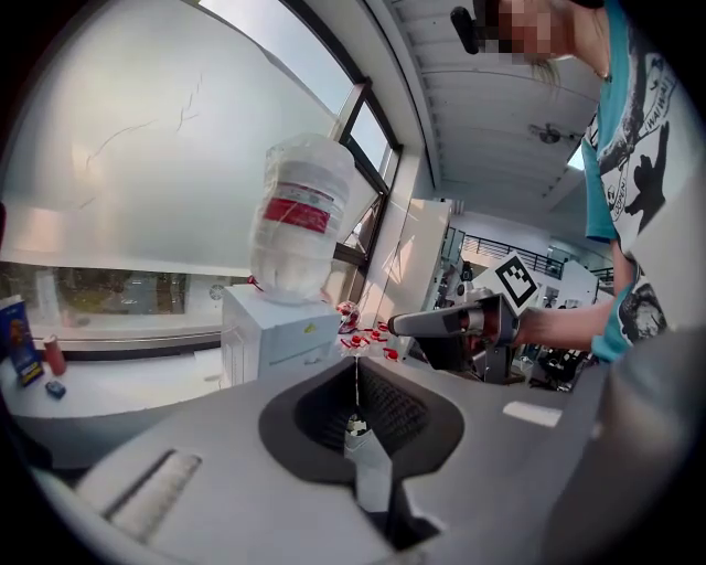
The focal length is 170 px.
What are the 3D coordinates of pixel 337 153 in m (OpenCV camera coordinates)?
(-0.045, -0.322, 0.365)

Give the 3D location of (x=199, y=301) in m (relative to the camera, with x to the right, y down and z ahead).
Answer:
(-0.895, 0.125, 0.752)

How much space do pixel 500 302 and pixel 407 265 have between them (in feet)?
4.905

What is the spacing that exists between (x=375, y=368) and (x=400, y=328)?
0.366ft

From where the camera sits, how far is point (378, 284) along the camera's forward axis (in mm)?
1715

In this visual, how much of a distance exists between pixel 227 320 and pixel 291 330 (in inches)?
9.46

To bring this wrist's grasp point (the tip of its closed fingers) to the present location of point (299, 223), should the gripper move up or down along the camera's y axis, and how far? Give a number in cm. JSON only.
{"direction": "up", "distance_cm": 18.7}

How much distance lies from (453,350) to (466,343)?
0.020 meters

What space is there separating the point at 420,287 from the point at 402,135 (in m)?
1.701

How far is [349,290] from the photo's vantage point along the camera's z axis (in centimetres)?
184.7

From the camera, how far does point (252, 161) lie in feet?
2.120

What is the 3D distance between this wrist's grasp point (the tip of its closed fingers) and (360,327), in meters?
1.459

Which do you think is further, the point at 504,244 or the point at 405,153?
the point at 504,244

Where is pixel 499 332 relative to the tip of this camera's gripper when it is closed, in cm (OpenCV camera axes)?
(15.1, 0.4, 3.5)

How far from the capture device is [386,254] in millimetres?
1693

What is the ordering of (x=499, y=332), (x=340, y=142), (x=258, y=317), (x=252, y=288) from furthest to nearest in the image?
(x=340, y=142) > (x=252, y=288) > (x=258, y=317) > (x=499, y=332)

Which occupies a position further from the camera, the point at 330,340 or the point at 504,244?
the point at 504,244

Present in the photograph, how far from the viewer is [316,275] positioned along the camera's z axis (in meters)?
0.440

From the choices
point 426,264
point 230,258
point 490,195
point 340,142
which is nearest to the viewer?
point 230,258

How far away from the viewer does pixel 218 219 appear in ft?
2.065

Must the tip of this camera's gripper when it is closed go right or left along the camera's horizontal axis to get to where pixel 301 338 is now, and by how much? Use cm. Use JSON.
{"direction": "left", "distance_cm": 14.6}

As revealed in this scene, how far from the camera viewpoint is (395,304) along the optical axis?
163.0 centimetres

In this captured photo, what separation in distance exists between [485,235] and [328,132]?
7.411 meters

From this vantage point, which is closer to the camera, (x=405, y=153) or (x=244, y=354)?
(x=244, y=354)

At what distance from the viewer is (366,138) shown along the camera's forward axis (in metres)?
1.332

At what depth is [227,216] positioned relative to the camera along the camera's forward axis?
66.0cm

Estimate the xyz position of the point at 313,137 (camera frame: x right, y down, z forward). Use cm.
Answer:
(-9.7, -34.0, 32.0)
